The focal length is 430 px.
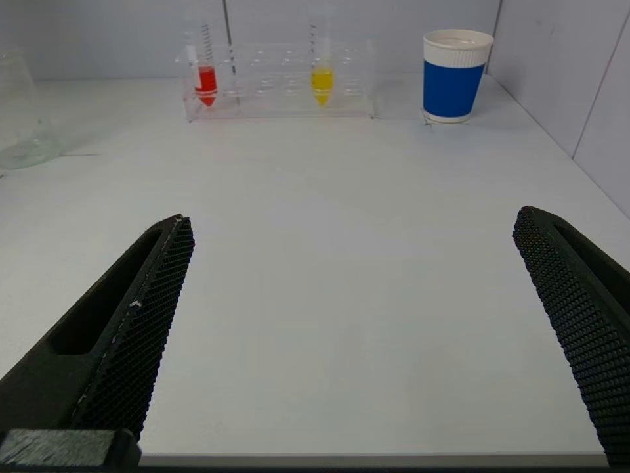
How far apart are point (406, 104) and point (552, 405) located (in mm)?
435

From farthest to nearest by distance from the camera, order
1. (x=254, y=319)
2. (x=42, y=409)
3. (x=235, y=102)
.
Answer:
(x=235, y=102)
(x=254, y=319)
(x=42, y=409)

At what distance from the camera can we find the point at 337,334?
0.849 ft

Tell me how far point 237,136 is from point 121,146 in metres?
0.13

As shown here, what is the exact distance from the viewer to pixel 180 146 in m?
0.48

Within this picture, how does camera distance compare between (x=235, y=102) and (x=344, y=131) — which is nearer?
(x=344, y=131)

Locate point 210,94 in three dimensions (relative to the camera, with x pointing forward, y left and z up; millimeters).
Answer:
(539, 131, 177)

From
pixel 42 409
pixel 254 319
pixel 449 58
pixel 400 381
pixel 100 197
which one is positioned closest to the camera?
pixel 42 409

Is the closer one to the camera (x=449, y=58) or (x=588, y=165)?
(x=588, y=165)

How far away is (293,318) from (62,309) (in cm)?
15.3

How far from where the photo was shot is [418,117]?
0.53 metres

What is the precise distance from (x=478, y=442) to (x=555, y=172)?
0.31 m

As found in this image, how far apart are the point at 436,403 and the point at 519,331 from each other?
7.8cm

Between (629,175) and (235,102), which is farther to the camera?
(235,102)

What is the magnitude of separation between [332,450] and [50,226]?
0.30 metres

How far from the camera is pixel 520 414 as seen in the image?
21.3cm

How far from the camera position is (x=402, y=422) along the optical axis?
212mm

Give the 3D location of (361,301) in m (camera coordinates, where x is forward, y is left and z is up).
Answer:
(0.280, -0.031, -0.043)

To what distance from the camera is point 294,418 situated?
0.708 ft

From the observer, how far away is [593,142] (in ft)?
1.31

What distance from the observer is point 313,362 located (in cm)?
24.3

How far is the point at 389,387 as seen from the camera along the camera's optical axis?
0.23 m

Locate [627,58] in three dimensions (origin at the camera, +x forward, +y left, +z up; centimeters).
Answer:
(34.9, -25.9, 14.7)
